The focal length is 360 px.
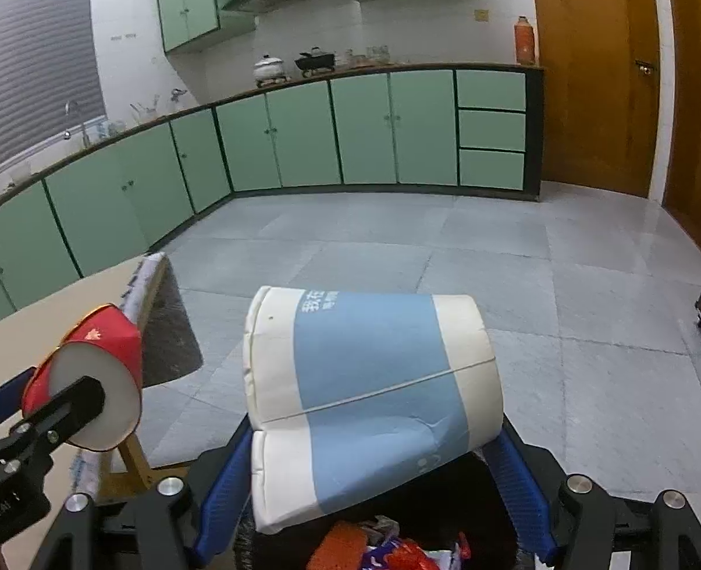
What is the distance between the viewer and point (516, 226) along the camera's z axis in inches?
63.30

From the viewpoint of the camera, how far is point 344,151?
84.26 inches

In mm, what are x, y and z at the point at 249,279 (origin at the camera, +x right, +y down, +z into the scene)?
(-434, -27, 1496)

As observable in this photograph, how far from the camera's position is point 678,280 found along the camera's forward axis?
42.33 inches

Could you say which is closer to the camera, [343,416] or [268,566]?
[343,416]

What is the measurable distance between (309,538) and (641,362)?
101.6 cm

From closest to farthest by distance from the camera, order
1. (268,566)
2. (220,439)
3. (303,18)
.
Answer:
(268,566), (220,439), (303,18)

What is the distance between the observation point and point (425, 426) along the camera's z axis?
8.8 centimetres

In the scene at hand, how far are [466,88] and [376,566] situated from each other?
2.03 m

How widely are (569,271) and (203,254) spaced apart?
1.77m

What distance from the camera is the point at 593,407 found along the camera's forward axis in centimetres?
71.4

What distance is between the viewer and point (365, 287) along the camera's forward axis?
131.3 centimetres

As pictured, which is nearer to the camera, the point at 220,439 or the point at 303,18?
the point at 220,439

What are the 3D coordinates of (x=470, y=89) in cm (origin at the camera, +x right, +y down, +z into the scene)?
(62.0, -107.2, 165.5)

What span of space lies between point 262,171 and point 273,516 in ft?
8.51

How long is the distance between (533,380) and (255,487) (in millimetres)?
927

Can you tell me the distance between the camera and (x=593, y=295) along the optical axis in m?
1.08

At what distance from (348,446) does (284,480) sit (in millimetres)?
20

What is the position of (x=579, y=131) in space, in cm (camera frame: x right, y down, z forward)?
(155.5, -112.3, 196.2)

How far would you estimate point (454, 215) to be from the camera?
5.877ft

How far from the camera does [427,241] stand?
5.120 feet

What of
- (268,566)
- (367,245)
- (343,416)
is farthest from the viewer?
(367,245)
